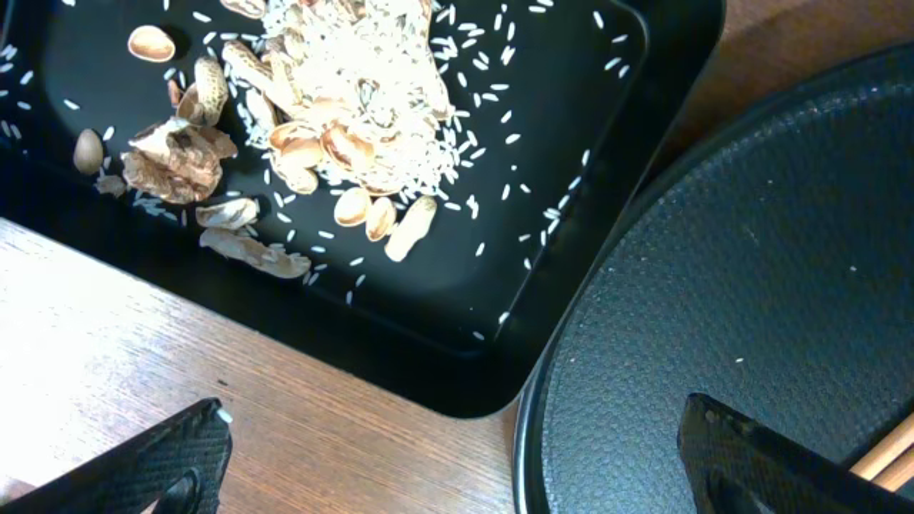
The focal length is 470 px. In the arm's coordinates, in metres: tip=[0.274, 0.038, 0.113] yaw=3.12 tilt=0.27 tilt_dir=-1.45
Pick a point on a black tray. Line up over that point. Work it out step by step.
Black tray: pixel (433, 299)
Spot straight below the gripper: (465, 281)
Error right in the image: about -0.015 m
Error up in the image: about -0.008 m
Image right, in the arm's axes = (cos(yaw), sin(yaw)) = (cos(3.12), sin(3.12)) = (-1.000, 0.022)
Image up, in the arm's axes = (-sin(yaw), cos(yaw)) = (-0.022, -1.000)
Move = error right * image right + error up * image up = -0.015 * (-1.000, 0.022) + (-0.008) * (-0.022, -1.000) = (0.015, 0.008) m
Goal = tip + move = (0.274, 0.038) + (0.015, 0.008) = (0.289, 0.046) m
Length of the move = sqrt(0.015^2 + 0.008^2) = 0.017 m
Lined up already (within 0.02 m)? 0.017 < 0.02, so yes
